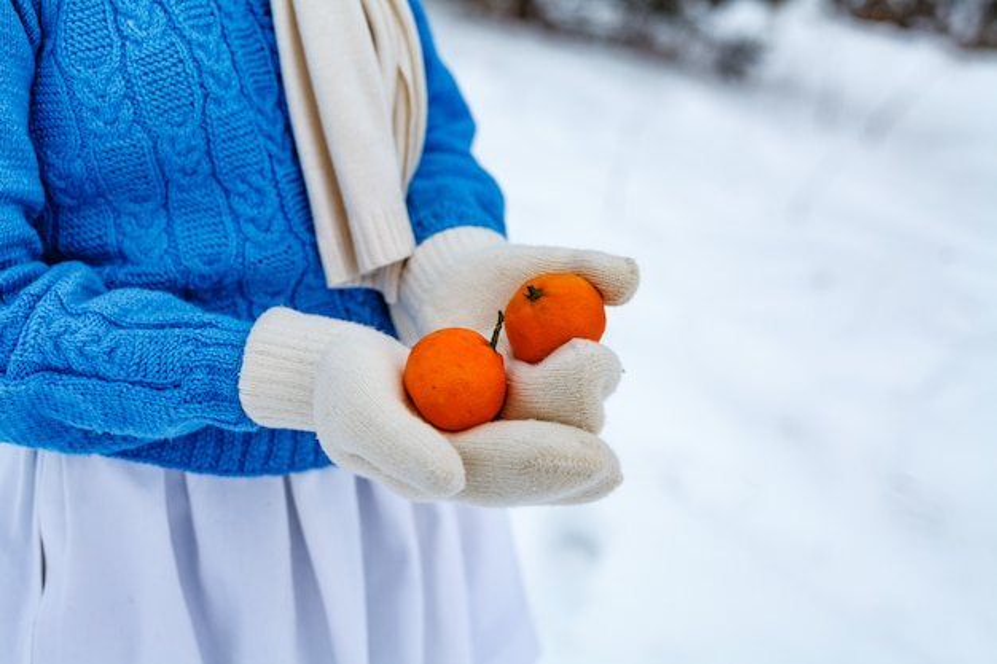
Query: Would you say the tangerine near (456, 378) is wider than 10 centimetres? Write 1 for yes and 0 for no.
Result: 0
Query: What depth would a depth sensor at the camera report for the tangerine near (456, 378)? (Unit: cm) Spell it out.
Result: fifty-six centimetres
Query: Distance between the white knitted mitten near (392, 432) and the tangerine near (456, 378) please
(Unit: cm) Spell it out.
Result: five centimetres
